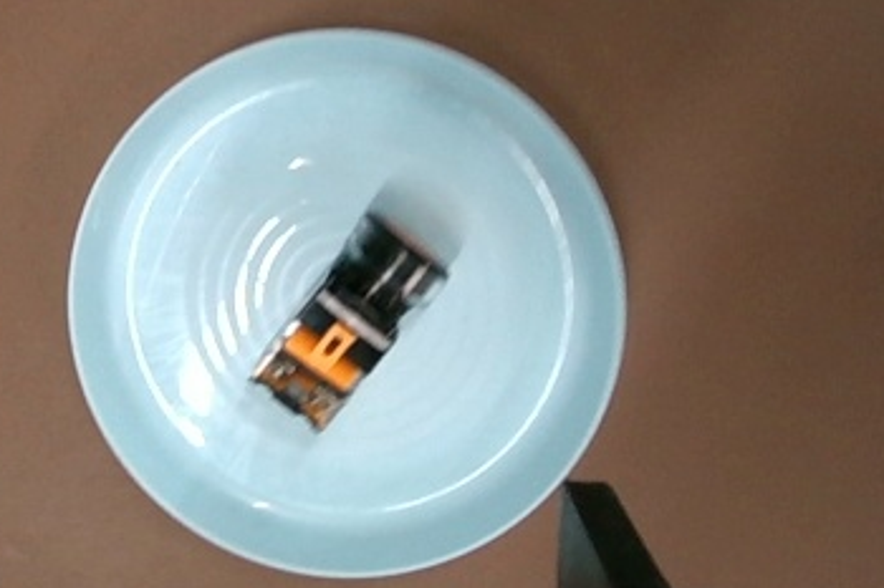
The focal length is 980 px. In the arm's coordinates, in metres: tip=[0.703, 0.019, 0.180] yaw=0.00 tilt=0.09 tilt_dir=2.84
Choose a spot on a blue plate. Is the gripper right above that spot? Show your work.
Blue plate: pixel (228, 203)
Where the gripper would land: (342, 336)
Error right in the image: about -0.041 m
Error up in the image: about 0.040 m
Image right, in the arm's axes = (cos(yaw), sin(yaw)) = (cos(0.00), sin(0.00)) = (1.000, 0.000)
Image up, in the arm's axes = (-sin(yaw), cos(yaw)) = (0.000, 1.000)
Move = error right * image right + error up * image up = -0.041 * (1.000, 0.000) + 0.040 * (0.000, 1.000) = (-0.041, 0.040) m
Goal = tip + move = (0.703, 0.019) + (-0.041, 0.040) = (0.662, 0.059) m
Length of the move = sqrt((-0.041)^2 + 0.040^2) = 0.057 m
Lined up (within 0.02 m)? 0.057 >= 0.02, so no
